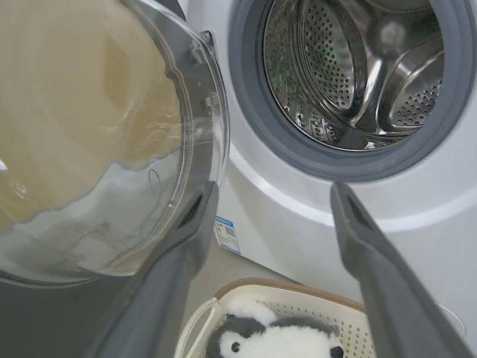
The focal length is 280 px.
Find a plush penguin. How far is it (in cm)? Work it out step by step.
Position in the image: (266, 350)
Endpoints: (207, 343), (340, 343)
Size in the image = 340 - 207 = 133 px
True size ≈ 20.8 cm
Depth = focal length × true size / size in the image = 280 × 20.8 / 133 = 43.8 cm
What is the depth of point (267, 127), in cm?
48.9
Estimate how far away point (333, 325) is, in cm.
47.4
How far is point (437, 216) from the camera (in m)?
0.373
